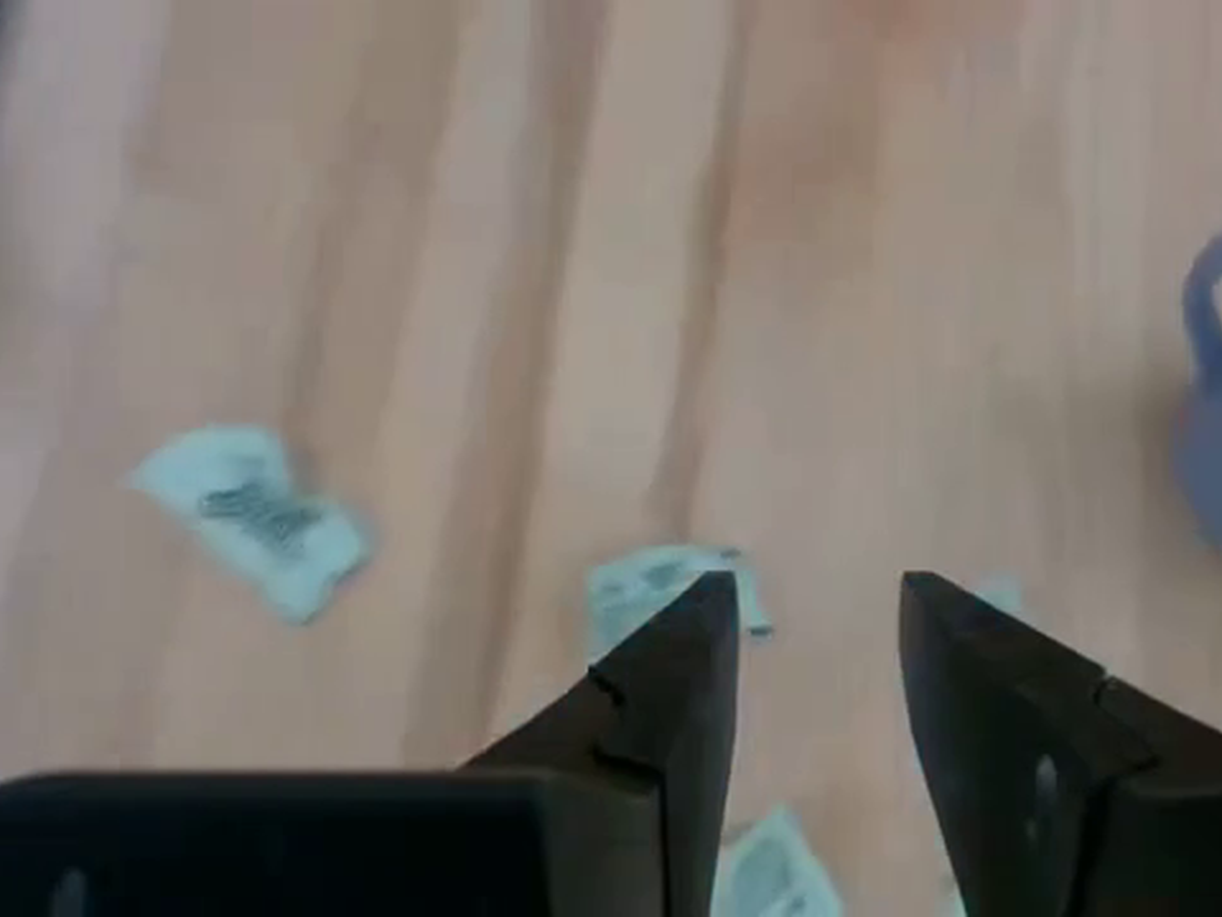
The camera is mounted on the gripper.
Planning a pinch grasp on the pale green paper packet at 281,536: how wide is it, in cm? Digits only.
3.3
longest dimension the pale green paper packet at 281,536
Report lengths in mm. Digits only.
56
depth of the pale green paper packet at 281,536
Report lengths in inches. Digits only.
9.1
